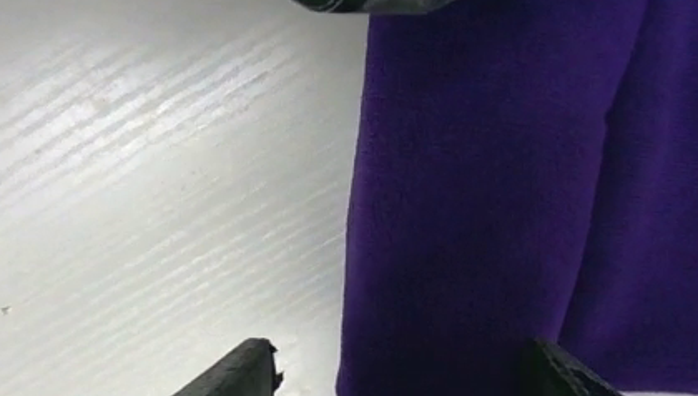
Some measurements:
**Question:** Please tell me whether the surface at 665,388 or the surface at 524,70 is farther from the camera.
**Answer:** surface at 665,388

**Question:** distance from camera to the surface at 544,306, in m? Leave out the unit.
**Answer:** 0.16

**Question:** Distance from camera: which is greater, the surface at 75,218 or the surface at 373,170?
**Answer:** surface at 75,218

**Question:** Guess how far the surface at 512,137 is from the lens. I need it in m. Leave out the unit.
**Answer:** 0.16

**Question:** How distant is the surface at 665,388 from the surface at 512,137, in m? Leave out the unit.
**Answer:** 0.09

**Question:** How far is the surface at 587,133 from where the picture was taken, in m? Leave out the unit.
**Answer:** 0.16

